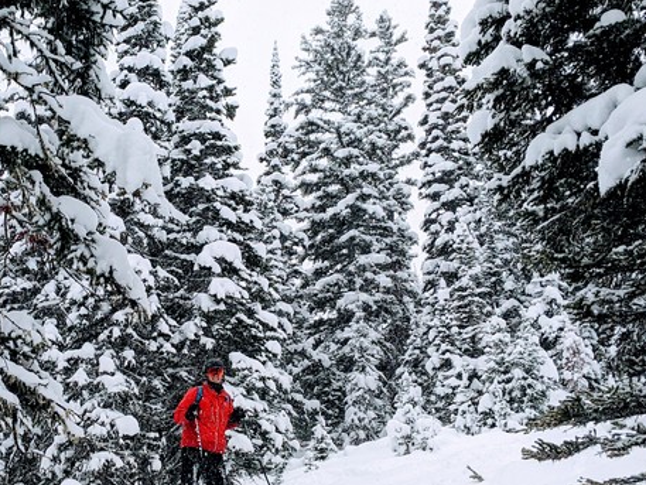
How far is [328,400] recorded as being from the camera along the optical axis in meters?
30.5

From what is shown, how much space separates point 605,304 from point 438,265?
22104 millimetres

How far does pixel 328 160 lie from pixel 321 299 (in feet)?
18.0

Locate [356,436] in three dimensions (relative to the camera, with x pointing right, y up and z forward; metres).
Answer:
(1.11, -7.04, 28.62)

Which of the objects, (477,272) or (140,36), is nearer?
(140,36)

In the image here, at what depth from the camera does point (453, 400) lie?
28641 mm

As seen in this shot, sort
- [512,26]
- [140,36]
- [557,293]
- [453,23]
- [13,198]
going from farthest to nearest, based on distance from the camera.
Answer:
[453,23] → [557,293] → [140,36] → [512,26] → [13,198]

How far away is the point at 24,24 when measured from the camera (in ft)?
21.3

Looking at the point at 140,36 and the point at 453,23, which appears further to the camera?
the point at 453,23

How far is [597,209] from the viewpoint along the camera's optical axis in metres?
7.93

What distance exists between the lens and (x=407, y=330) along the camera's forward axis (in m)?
34.3

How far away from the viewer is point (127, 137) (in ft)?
20.8

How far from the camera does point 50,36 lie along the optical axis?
7.12m

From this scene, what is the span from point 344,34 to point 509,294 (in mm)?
14367

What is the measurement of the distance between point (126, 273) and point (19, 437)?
5.82 ft

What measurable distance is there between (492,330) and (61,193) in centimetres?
2183

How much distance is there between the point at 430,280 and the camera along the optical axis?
30.5 m

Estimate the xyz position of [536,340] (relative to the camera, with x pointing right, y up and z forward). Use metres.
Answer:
(6.66, -3.13, 26.42)

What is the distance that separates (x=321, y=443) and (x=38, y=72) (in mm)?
23307

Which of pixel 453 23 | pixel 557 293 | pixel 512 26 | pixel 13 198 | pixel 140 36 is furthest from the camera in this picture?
pixel 453 23

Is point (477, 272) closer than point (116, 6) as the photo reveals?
No

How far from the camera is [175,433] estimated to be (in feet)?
57.4

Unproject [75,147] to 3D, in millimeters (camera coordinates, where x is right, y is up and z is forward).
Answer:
(-2263, 874, 6729)
